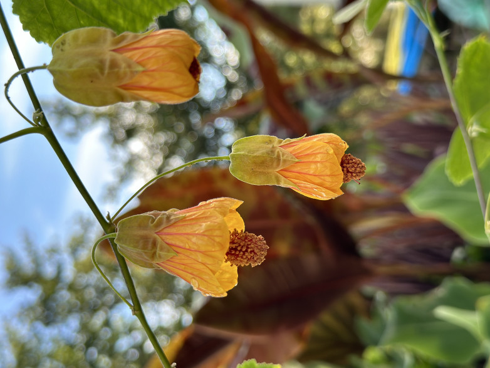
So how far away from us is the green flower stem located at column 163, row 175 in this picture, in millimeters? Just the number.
170
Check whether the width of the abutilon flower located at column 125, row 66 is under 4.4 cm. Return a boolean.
true
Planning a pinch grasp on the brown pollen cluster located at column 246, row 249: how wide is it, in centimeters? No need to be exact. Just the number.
1
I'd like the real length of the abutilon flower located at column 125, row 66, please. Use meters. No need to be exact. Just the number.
0.04
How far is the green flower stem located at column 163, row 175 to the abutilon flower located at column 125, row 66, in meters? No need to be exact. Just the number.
0.04
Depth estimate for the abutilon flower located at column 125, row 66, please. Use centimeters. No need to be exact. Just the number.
19
